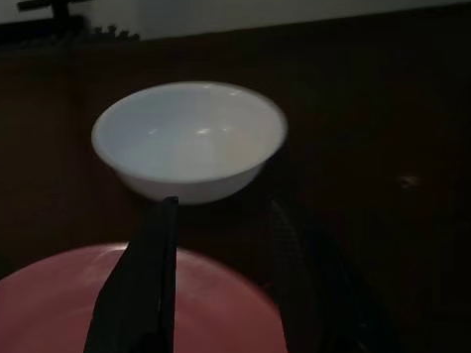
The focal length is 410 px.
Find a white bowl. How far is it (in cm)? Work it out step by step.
Location: (190, 141)
Opposite edges: (92, 143), (282, 143)
Size in pixels = 282 - 92 = 190 px
Real size ≈ 15.9 cm
Depth = focal length × real size / size in pixels = 410 × 15.9 / 190 = 34.3 cm
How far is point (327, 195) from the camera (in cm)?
32.8
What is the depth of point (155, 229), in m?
0.087
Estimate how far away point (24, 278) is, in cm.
26.2
